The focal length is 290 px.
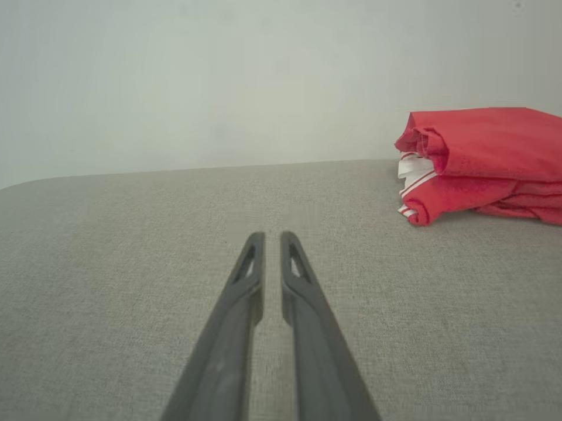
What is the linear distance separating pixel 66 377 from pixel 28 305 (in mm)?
84

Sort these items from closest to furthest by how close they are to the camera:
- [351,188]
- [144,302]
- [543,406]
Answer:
[543,406], [144,302], [351,188]

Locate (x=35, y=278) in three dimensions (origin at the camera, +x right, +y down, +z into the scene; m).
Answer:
(-0.208, 0.058, 0.238)

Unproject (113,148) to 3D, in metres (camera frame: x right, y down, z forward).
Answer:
(-0.397, -0.147, 0.679)

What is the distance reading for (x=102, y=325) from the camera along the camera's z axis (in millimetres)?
197

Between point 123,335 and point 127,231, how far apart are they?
118 mm

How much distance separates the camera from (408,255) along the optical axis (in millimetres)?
232

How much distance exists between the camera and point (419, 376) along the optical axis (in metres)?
0.157

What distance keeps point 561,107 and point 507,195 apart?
36.8cm

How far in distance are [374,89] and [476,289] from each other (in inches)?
15.78

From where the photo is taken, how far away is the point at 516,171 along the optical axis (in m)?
0.224

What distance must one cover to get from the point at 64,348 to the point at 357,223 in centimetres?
24.5

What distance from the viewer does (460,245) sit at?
9.33 inches

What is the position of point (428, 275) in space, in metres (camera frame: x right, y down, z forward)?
(0.111, 0.049, 0.214)

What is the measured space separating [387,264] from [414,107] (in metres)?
0.383

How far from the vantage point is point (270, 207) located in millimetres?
298

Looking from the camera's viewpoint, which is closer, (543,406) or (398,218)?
(543,406)

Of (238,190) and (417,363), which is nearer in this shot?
(417,363)

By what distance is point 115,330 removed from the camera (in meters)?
0.193

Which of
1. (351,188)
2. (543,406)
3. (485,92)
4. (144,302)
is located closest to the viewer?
(543,406)

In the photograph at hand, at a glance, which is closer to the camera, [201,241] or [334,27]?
[201,241]

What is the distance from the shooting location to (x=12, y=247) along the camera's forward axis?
0.274m

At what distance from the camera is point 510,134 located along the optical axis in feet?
0.822
